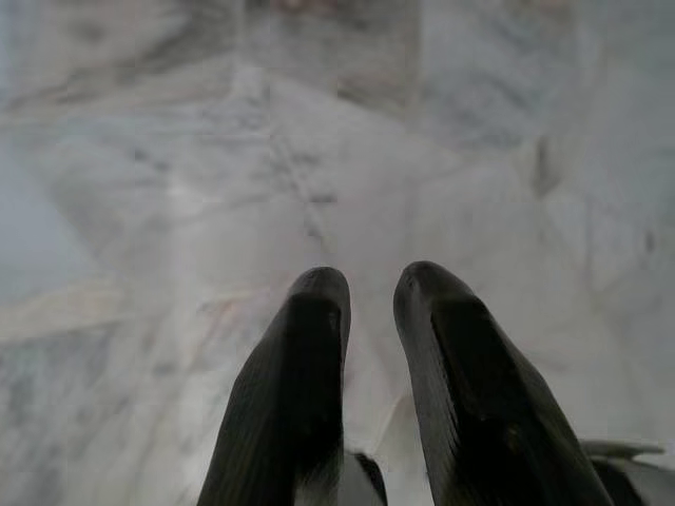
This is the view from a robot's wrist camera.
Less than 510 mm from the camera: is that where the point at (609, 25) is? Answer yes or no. No
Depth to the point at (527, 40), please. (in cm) The camera is 88.1 cm from the point at (527, 40).
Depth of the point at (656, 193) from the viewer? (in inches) Around 34.7 in.
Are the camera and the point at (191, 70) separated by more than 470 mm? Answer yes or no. Yes
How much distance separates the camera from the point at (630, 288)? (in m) Estimated at 0.844 m.
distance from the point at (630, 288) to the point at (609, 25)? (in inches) roughly 22.4 in
